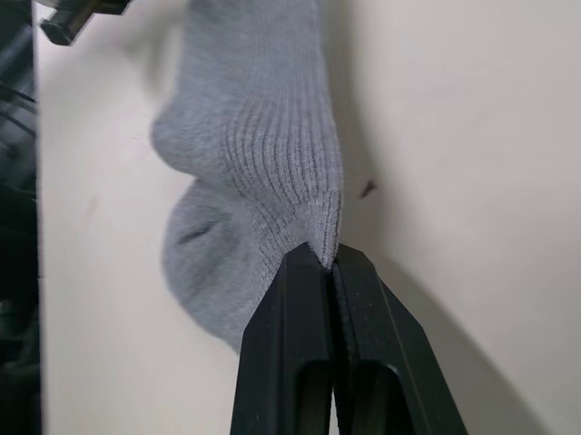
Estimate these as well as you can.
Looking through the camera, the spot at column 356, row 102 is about 0.123 metres away.
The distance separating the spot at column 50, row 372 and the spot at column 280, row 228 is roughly 0.134 metres.
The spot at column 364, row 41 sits 0.136 metres from the camera.
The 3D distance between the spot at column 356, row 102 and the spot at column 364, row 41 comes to 0.032 metres.
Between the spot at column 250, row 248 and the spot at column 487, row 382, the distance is 0.072 metres.
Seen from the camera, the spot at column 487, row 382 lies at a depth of 0.082 metres.
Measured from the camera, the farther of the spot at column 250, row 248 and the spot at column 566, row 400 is the spot at column 250, row 248.
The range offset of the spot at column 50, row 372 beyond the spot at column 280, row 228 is 0.052 metres.
